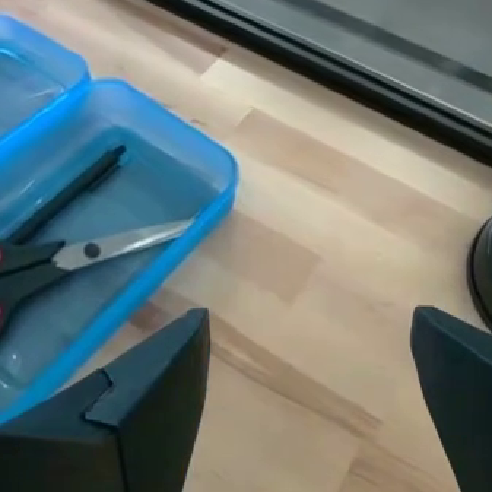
Which side would I find the red-handled scissors @ (5, 276) on relative to my fingers, left or right?
Left
Would the red-handled scissors @ (5, 276) remain out ahead of the end effector after it moves 300 mm forward? (yes/no)
No
can u tell if the black pen @ (75, 189) is left or right of gripper
Left
Tool tip moves 100 mm along its heading. Still short of the black pen @ (75, 189) afterwards? (yes/no)
Yes
